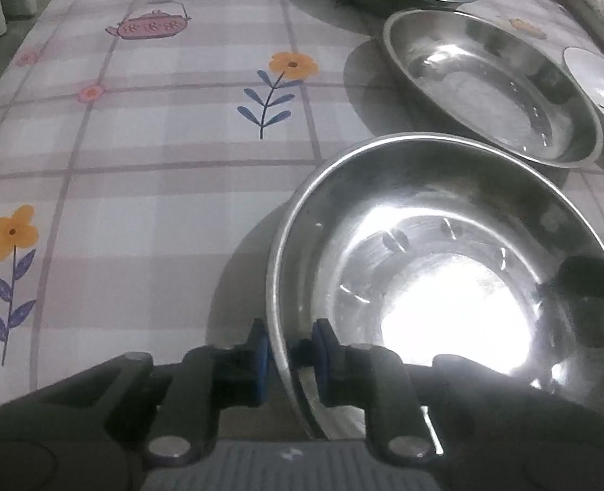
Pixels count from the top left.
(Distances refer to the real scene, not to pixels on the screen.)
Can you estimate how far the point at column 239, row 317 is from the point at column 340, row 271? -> 5.2cm.
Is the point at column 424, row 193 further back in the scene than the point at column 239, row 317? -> Yes.
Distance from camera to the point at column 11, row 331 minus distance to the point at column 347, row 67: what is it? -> -13.9cm.
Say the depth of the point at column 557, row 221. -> 19.6cm.
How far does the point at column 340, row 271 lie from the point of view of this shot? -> 19.0cm.
